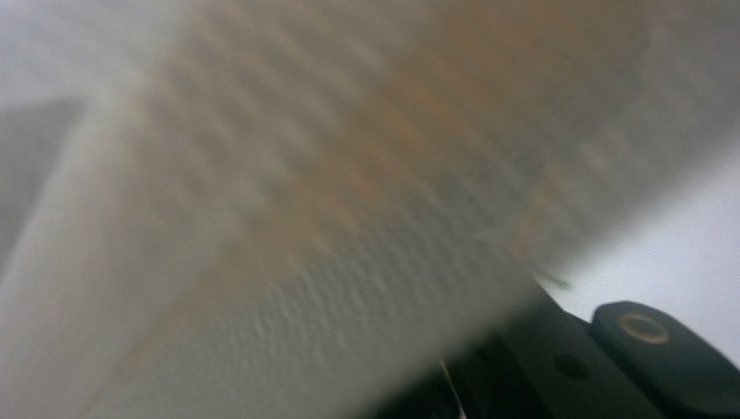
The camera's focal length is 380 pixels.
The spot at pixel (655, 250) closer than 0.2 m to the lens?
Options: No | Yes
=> Yes
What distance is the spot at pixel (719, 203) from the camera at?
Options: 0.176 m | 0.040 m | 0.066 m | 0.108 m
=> 0.108 m
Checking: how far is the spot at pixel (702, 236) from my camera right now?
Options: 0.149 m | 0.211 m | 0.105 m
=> 0.105 m
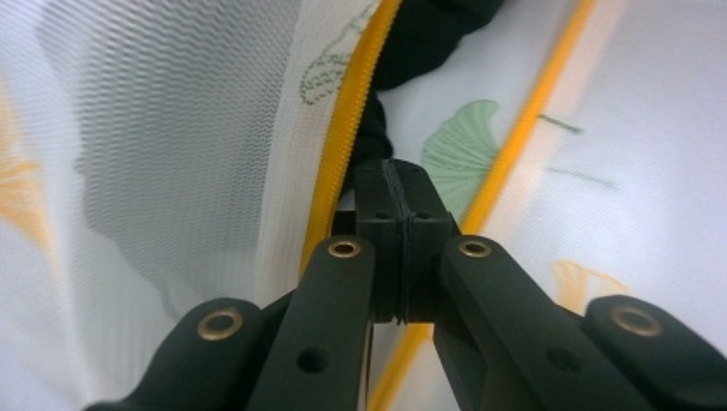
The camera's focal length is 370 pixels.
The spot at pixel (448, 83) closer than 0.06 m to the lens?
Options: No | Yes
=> No
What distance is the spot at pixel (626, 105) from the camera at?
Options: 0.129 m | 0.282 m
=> 0.129 m
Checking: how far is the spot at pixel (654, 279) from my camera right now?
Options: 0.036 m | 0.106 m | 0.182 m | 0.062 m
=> 0.106 m
